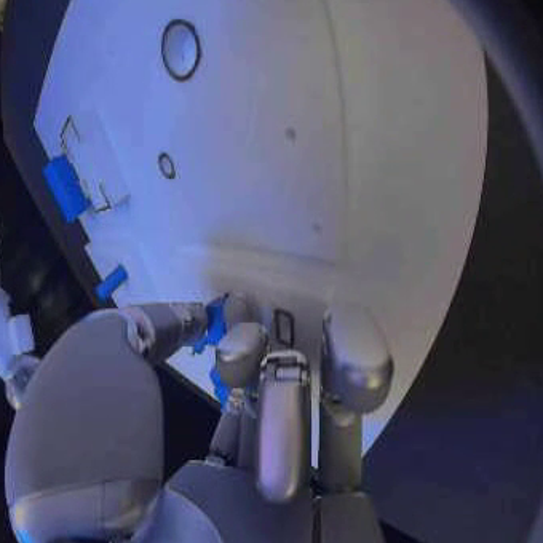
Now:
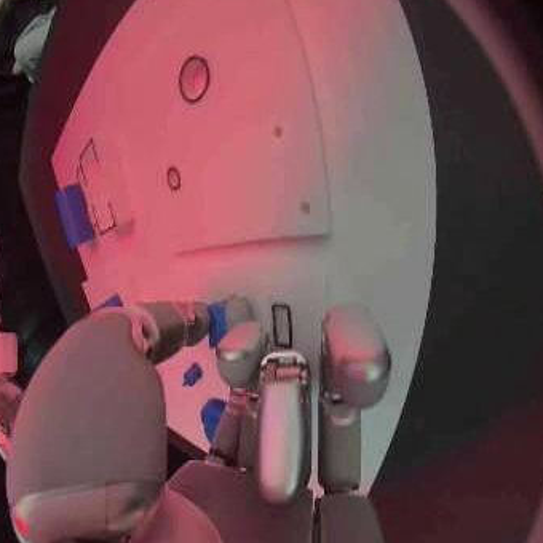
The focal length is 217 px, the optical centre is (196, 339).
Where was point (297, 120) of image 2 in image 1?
[315, 120]
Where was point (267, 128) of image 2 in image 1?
[277, 127]
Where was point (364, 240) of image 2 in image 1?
[380, 269]
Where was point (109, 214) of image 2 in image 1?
[102, 198]
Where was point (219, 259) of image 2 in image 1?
[222, 252]
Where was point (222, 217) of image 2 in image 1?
[224, 216]
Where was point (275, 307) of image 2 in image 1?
[275, 311]
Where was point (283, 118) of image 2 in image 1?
[296, 120]
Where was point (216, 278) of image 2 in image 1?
[220, 269]
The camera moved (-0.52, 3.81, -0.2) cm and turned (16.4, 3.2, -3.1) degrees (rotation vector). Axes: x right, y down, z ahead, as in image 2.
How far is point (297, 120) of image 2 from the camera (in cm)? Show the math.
Match in image 1: (315, 120)
Lens distortion: too large to triangulate
Depth by eye ≈ 7.1 cm
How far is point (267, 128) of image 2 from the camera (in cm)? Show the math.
Match in image 1: (277, 127)
Lens distortion: too large to triangulate
Depth by eye ≈ 8.1 cm
